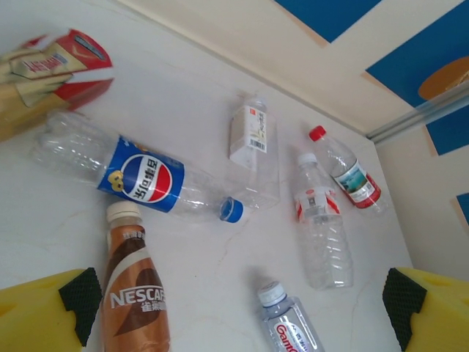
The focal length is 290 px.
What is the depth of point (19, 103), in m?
0.235
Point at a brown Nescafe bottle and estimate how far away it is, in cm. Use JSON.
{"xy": [134, 315], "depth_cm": 22.5}
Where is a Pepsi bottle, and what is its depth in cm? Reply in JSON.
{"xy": [74, 147], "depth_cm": 25.7}
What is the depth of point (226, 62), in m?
0.562
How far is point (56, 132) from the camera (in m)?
0.250
